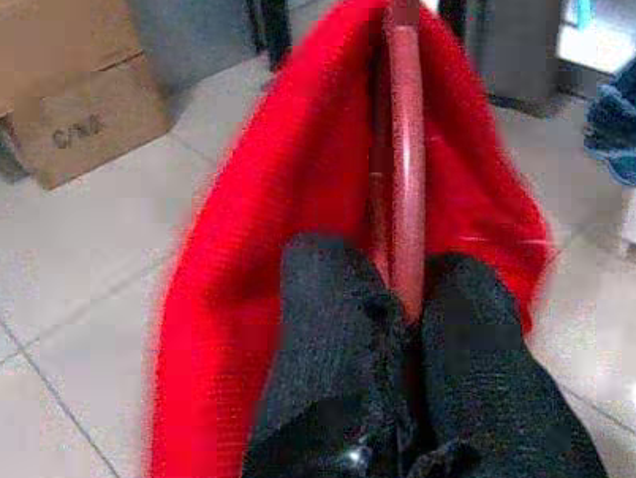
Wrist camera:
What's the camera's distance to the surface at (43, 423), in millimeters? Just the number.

961

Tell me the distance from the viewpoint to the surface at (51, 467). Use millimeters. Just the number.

910

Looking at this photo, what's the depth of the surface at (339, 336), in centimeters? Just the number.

7

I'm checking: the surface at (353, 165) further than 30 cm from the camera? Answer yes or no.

no

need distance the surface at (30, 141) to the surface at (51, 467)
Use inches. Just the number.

27

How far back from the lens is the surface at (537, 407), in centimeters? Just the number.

6

